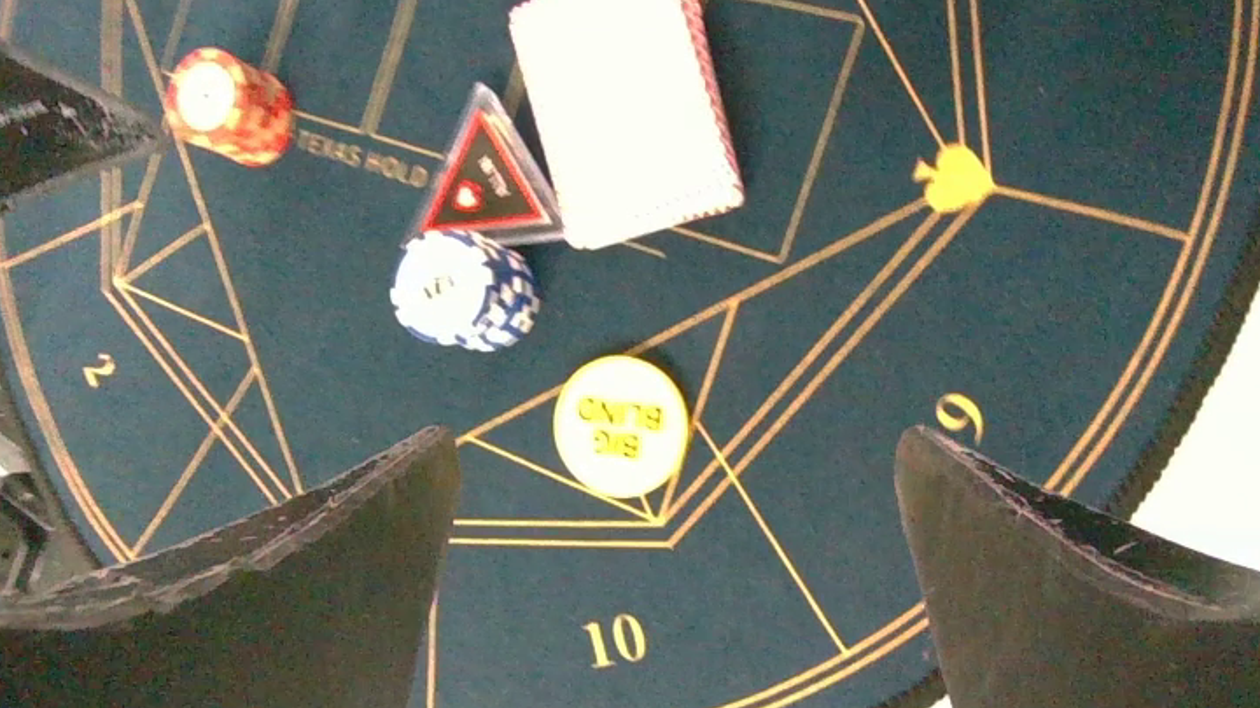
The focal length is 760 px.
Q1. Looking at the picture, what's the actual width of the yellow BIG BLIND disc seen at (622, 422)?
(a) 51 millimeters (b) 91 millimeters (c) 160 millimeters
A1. (a) 51 millimeters

